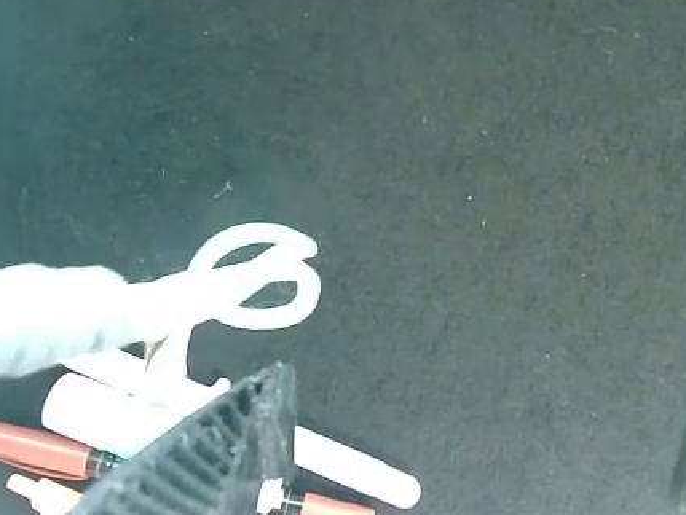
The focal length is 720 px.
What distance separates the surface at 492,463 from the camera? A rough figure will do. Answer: About 0.25 metres.
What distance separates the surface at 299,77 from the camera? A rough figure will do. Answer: About 0.25 metres.
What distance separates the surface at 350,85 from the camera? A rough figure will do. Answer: About 0.25 metres.
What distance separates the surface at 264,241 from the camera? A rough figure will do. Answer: About 0.25 metres.
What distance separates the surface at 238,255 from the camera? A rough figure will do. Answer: About 0.25 metres.
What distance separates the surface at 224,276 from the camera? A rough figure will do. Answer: About 0.25 metres.
